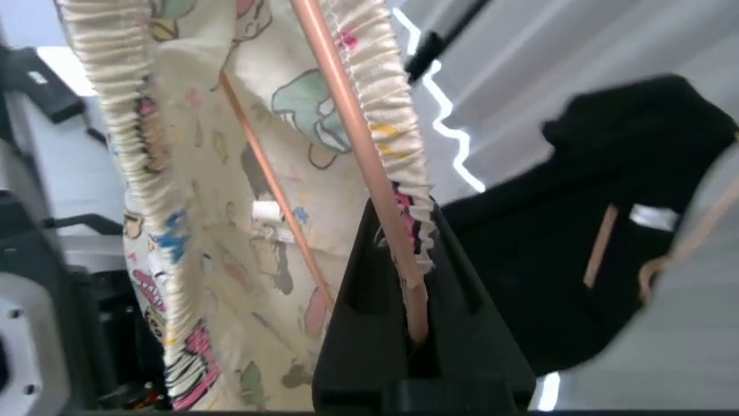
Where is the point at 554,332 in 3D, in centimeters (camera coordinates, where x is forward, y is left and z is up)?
(39.8, -20.2, -13.3)

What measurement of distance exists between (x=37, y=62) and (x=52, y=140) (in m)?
0.22

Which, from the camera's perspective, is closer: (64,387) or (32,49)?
(64,387)

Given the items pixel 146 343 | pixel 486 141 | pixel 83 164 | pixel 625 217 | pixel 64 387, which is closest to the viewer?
pixel 64 387

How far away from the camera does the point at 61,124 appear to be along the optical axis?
1.03 m

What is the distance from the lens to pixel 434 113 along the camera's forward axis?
158.5 centimetres

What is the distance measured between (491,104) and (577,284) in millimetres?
1137

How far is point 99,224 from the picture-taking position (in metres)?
0.80

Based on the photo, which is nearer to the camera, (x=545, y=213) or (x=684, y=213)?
(x=684, y=213)

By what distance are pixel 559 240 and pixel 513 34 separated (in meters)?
0.99

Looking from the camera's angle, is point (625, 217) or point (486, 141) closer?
point (625, 217)

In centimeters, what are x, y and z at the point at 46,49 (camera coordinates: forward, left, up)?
(105.6, 92.5, 45.9)

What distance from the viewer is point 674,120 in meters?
0.43

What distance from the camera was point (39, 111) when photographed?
101.2 cm

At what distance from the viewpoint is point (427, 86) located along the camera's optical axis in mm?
1611

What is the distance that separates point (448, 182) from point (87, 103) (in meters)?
1.24

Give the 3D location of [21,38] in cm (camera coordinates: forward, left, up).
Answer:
(104.5, 98.6, 48.3)

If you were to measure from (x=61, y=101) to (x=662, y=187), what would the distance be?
1.34 meters

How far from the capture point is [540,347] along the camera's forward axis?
399mm

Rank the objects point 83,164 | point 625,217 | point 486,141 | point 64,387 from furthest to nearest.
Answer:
point 486,141 > point 83,164 > point 625,217 > point 64,387

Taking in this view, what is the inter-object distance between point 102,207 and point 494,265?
1031 mm

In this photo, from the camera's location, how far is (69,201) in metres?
0.99

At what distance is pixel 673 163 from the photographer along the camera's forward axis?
15.51 inches
